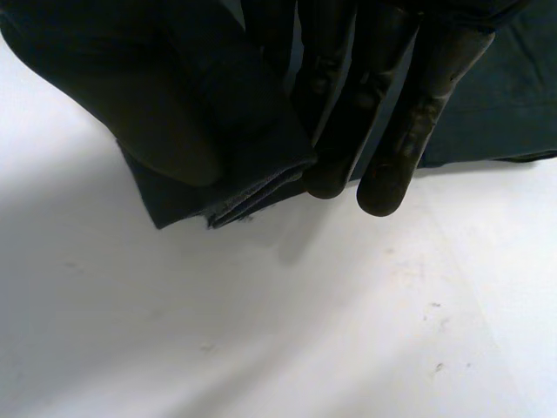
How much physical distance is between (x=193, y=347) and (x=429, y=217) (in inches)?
6.58

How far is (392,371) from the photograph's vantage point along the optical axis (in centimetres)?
18.0

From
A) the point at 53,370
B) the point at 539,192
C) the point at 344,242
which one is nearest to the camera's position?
the point at 53,370

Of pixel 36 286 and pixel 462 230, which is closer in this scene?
pixel 36 286

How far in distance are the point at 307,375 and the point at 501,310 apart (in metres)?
0.155

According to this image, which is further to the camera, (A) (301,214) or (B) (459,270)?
(B) (459,270)

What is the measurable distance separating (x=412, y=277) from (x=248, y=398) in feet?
0.384

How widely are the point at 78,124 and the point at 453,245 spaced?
228 mm

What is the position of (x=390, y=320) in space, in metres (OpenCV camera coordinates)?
(0.064, 0.063, 0.189)

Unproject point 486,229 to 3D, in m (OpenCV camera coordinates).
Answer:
(0.152, 0.017, 0.246)

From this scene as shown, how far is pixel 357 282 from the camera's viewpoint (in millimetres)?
187

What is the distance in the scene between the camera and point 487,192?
259mm

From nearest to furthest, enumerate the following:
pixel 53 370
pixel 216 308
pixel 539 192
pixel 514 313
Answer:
pixel 53 370 < pixel 216 308 < pixel 514 313 < pixel 539 192

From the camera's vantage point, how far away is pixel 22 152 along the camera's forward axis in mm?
136

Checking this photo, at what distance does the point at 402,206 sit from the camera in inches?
8.58

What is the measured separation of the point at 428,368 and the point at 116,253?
0.576 feet

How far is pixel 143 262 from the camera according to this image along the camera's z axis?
14.4 centimetres

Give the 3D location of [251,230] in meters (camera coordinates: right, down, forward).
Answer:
(-0.012, 0.012, 0.169)

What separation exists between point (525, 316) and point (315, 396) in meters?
0.176

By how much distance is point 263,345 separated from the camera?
0.156m

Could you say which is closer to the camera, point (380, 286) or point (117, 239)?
point (117, 239)

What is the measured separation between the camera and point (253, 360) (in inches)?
5.98

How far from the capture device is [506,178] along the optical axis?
0.901ft
